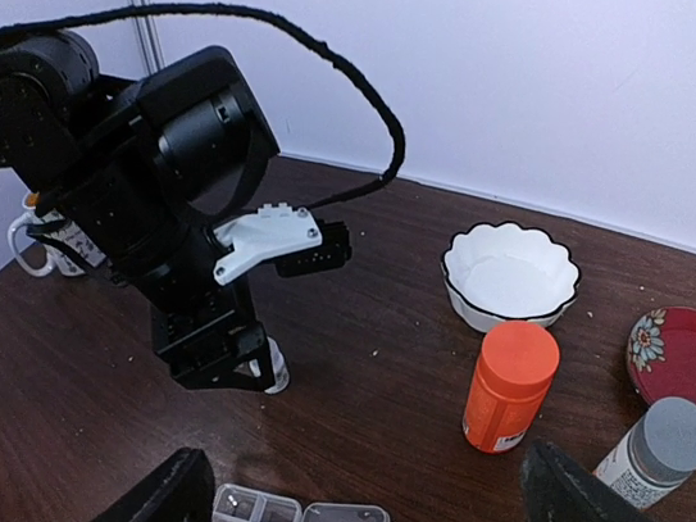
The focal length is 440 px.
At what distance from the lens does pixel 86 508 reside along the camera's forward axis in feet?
0.933

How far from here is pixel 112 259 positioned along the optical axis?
0.225 metres

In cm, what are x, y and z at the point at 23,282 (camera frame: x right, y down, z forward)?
(-47.5, 3.7, 51.5)

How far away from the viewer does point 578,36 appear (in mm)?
404

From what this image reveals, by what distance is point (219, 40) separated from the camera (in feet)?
2.159

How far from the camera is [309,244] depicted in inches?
10.73

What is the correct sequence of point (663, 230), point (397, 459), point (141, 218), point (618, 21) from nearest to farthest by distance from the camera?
point (141, 218) < point (397, 459) < point (618, 21) < point (663, 230)

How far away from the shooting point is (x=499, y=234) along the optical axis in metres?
0.449

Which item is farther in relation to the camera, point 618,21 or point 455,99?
point 455,99

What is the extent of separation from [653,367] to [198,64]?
432 mm

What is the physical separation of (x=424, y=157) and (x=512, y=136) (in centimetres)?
13.5

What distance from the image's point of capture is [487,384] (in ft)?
0.852

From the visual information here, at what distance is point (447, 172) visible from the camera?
0.604 metres

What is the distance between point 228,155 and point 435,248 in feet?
1.104

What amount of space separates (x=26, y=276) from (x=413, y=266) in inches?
21.84

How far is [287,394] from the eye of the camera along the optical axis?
0.370 m

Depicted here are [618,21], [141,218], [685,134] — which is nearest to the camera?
[141,218]

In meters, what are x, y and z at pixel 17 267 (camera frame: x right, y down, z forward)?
(-0.518, 0.016, 0.546)

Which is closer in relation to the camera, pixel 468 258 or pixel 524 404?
pixel 524 404

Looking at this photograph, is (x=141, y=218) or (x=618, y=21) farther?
(x=618, y=21)

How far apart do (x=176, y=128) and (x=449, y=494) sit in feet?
0.990

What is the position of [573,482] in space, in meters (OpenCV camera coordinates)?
(0.045, 0.045, 0.071)

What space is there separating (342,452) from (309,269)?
15.1 centimetres
